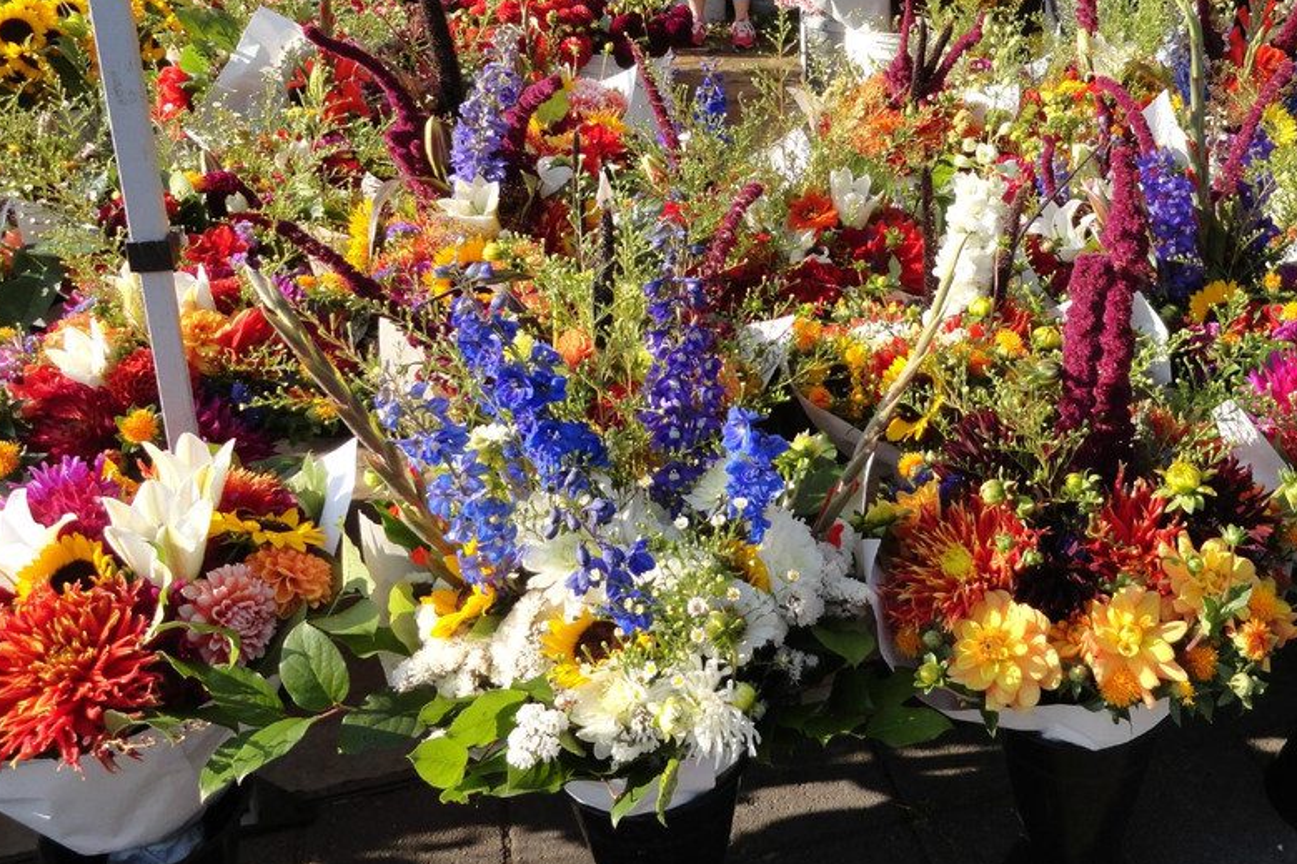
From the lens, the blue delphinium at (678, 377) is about 5.5 ft away.
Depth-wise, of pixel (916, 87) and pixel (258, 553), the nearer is pixel (258, 553).
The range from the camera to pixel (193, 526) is 6.0 ft.
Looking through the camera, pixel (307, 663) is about 5.9 ft away.
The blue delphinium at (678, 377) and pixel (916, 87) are 3.9 ft apart.
